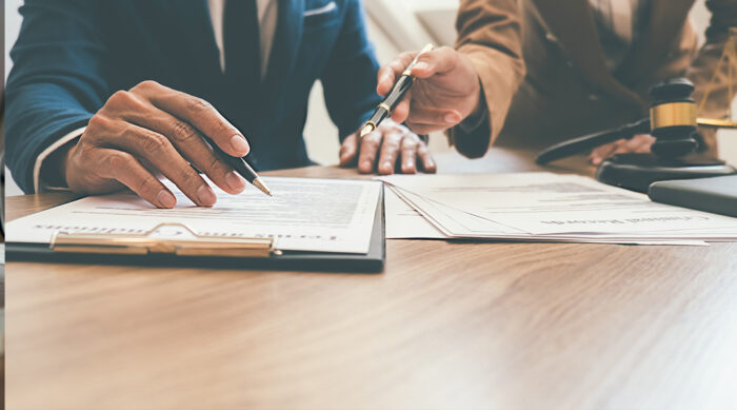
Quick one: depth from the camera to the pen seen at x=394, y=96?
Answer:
Around 53.0 centimeters
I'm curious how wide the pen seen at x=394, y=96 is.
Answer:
Around 1.4 centimeters
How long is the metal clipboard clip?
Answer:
Around 11.8 centimeters
